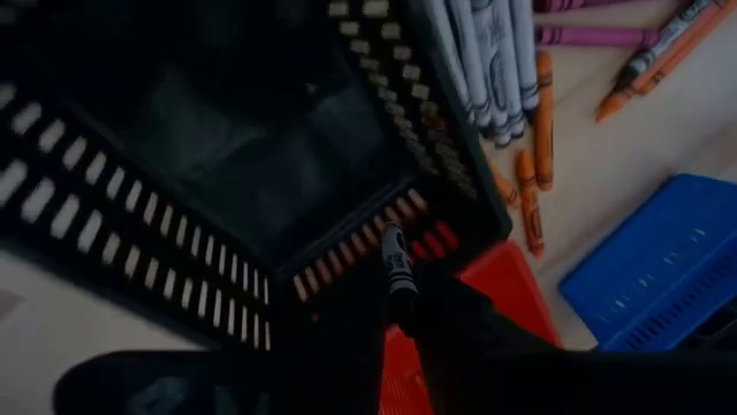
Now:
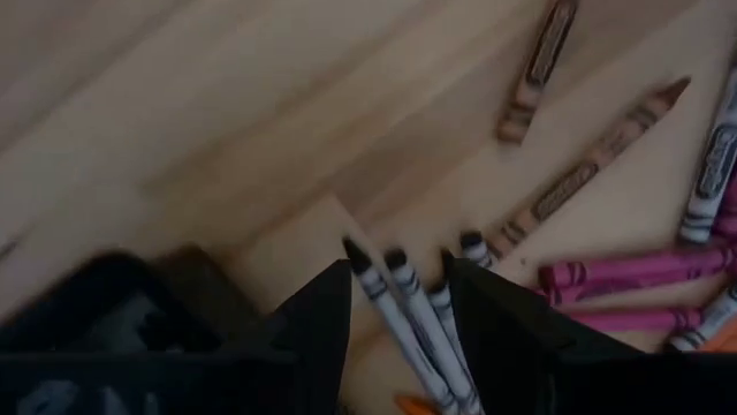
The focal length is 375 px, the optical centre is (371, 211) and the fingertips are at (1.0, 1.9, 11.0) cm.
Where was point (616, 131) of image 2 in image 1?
out of view
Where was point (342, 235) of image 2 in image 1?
out of view
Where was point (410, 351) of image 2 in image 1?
[447, 53]
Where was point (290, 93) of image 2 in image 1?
out of view
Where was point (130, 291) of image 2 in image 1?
out of view
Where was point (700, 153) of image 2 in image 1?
out of view
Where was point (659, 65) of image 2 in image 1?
out of view
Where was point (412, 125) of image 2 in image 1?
out of view
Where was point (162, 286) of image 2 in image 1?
out of view
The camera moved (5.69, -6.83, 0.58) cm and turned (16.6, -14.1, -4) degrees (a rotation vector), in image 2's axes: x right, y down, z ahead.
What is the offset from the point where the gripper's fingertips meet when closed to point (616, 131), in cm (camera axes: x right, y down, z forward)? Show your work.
Match in image 1: out of view, so can't triangulate
Depth ≈ 13.7 cm
Right of the camera ≈ 9.1 cm
Down from the camera ≈ -2.9 cm
From the fingertips = (right, down, depth) - fingertips = (9.1, -2.9, 13.7) - (1.0, 1.9, 11.0) = (8.1, -4.8, 2.7) cm
Between the fingers? no
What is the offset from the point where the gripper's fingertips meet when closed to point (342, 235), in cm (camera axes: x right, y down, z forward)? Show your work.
Match in image 1: out of view, so can't triangulate
Depth ≈ 13.6 cm
Right of the camera = (x - centre x) * depth / focal length = (342 - 371) * 13.6 / 375 = -1.1 cm
Down from the camera = (y - centre y) * depth / focal length = (235 - 211) * 13.6 / 375 = 0.9 cm
From the fingertips = (right, down, depth) - fingertips = (-1.1, 0.9, 13.6) - (1.0, 1.9, 11.0) = (-2.1, -1.0, 2.6) cm
Between the fingers? no
